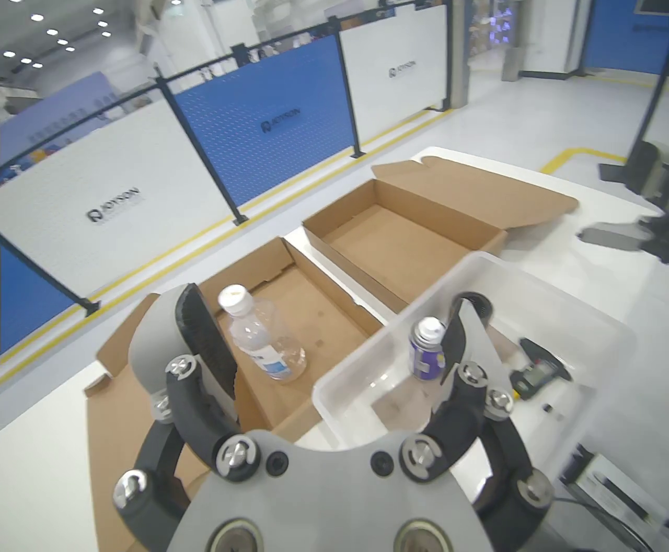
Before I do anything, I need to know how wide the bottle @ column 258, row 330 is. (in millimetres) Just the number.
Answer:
60
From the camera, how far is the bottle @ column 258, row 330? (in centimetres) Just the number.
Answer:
28.7
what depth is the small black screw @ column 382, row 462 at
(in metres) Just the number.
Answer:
0.061
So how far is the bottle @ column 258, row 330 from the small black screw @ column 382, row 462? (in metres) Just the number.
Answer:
0.245
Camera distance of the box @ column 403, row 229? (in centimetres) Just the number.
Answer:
54.4
